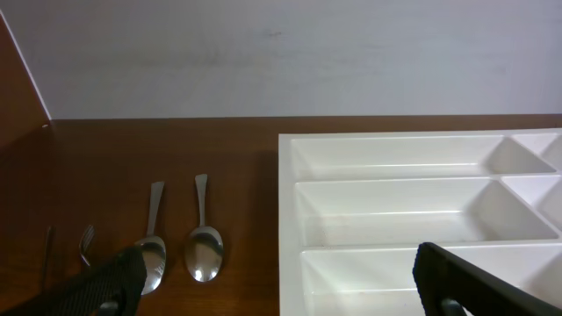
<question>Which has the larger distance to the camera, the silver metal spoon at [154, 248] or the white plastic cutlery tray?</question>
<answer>the white plastic cutlery tray</answer>
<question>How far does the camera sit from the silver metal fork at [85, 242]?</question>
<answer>around 325 mm</answer>
